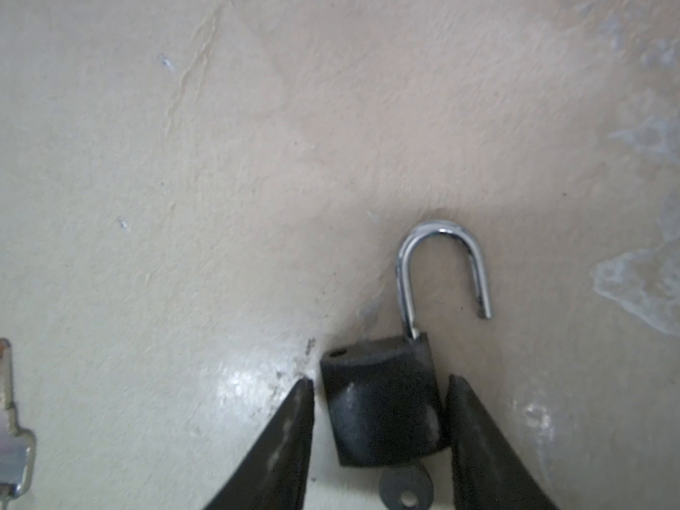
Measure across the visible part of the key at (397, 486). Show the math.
Actual size ~ 1.6 cm
Endpoints: (378, 486), (432, 486)
Size in pixels = 432 - 378 = 54 px
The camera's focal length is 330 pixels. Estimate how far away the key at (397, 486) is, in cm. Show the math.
Depth = focal length * actual size / size in pixels = 330 * 1.6 / 54 = 9.8 cm
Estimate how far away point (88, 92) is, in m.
0.113
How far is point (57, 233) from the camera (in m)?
0.115
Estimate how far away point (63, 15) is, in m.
0.113
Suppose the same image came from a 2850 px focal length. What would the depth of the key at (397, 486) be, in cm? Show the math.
Depth = focal length * actual size / size in pixels = 2850 * 1.6 / 54 = 84.4 cm
